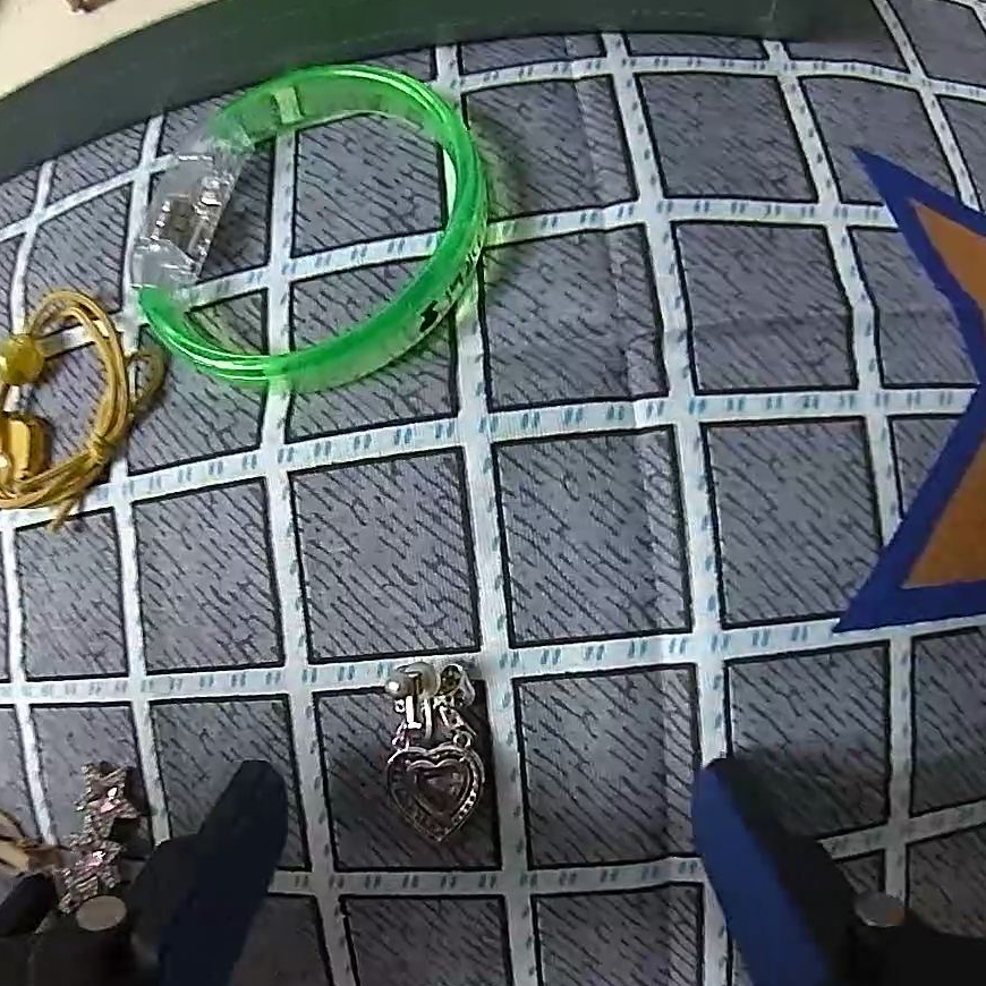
**Question:** Could a parallel gripper set to 3.2 centimetres close around the silver heart pendant? Yes or no?
**Answer:** yes

**Question:** What's the z-distance of the silver heart pendant from the camera (cm)? A rough figure will do. Reply in plain English.
**Answer:** 13 centimetres.

